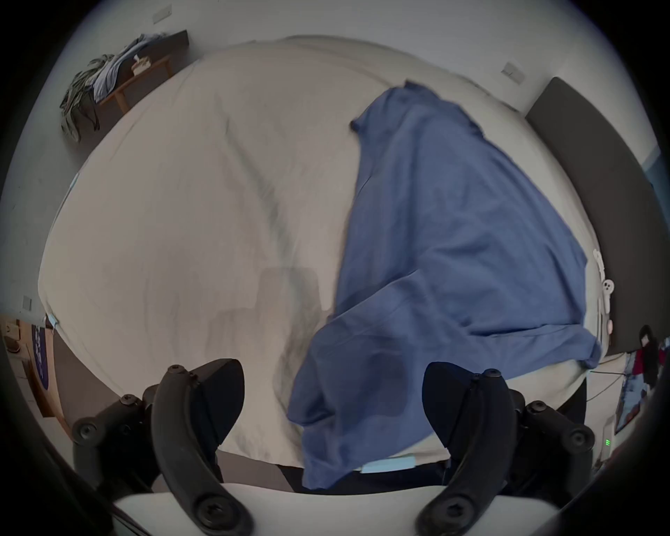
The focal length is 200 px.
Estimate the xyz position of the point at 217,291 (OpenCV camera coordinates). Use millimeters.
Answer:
(-102, 20, 152)

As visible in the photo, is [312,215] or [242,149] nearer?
[312,215]

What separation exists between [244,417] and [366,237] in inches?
7.49

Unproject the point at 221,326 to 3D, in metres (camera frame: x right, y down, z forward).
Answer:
(-0.094, 0.047, 0.143)

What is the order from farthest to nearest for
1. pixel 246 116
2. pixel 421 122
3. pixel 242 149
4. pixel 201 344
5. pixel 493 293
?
pixel 421 122 > pixel 246 116 > pixel 242 149 > pixel 493 293 > pixel 201 344

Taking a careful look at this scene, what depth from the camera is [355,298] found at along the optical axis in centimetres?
15.9

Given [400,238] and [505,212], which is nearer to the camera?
[400,238]

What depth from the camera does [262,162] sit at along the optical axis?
20.2 cm

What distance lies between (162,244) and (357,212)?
21.0 centimetres

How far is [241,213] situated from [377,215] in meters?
0.135

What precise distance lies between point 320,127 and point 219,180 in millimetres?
156

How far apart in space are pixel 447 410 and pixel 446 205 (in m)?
0.217

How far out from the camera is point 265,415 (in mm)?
124

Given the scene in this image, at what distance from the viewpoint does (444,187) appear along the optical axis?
219mm

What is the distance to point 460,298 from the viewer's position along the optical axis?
16.1cm

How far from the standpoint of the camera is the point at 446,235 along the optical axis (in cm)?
18.7

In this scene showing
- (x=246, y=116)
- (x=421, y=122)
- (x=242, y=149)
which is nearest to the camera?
(x=242, y=149)

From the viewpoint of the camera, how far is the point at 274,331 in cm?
14.7

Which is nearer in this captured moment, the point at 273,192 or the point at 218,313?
the point at 218,313

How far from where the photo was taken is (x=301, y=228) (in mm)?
178

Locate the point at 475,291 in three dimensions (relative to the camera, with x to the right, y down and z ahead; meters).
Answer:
(0.138, 0.022, 0.164)

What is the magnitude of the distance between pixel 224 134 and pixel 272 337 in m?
0.283

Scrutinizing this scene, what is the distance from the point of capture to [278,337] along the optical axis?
146 millimetres
